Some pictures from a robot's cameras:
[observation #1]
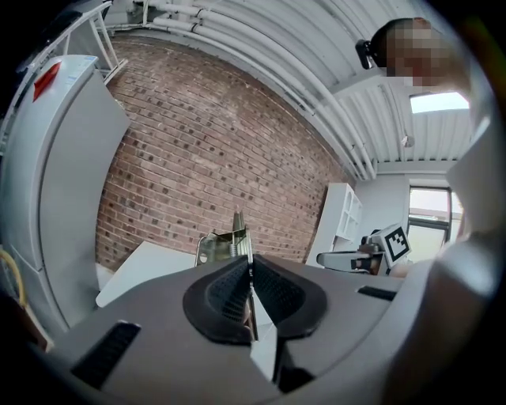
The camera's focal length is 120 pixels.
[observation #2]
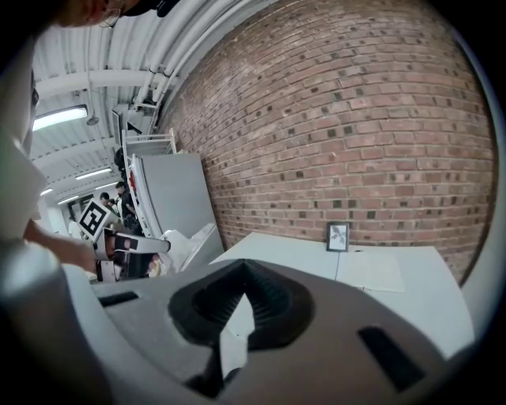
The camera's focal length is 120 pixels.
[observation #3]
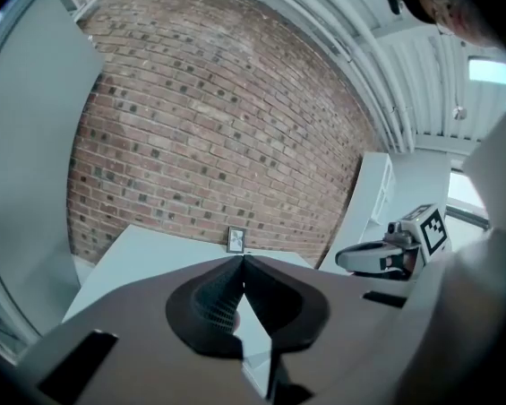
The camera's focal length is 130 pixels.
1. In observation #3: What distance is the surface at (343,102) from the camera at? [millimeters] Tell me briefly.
Around 960mm.
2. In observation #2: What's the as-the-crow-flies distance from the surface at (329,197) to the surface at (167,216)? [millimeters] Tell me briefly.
1049mm or so.
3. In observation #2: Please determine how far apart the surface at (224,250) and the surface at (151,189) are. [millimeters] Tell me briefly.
They're about 976mm apart.
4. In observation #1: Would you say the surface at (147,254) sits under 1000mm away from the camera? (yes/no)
yes
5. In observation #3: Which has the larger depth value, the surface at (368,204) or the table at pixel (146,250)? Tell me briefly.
The surface at (368,204) lies farther out.
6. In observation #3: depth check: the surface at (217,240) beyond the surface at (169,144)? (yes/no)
yes
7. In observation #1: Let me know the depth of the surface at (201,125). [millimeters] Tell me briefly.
I'd say 785mm.
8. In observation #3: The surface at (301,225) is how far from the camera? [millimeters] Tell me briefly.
Roughly 1109mm.
